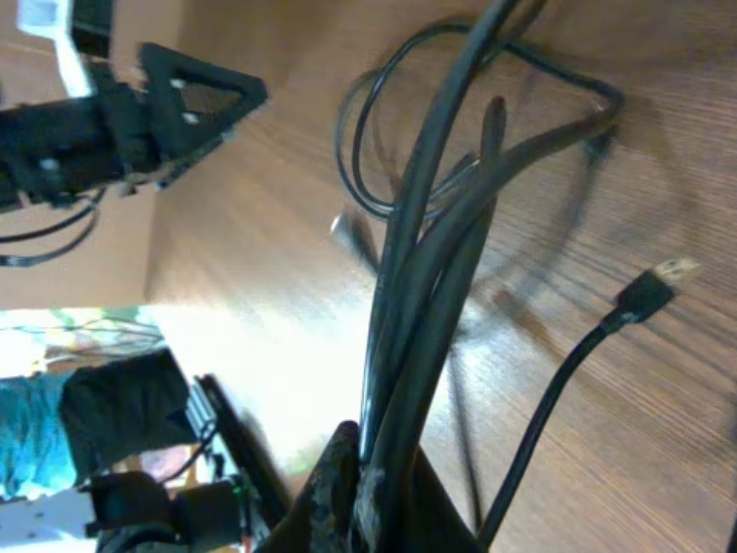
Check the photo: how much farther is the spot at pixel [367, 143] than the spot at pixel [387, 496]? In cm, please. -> Roughly 33.2 centimeters.
